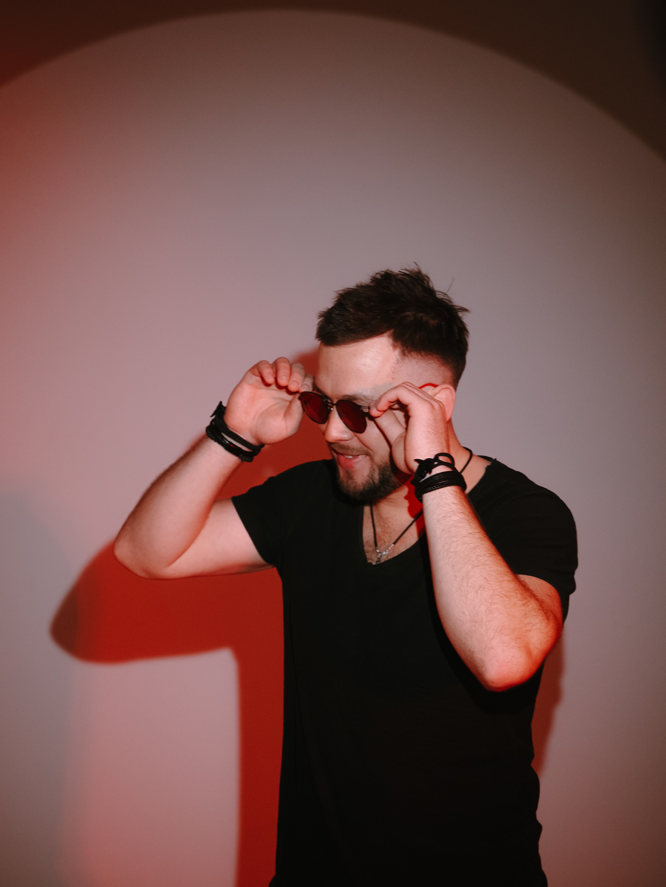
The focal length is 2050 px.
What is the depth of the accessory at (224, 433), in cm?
254.0
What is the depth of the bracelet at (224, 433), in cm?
254.0
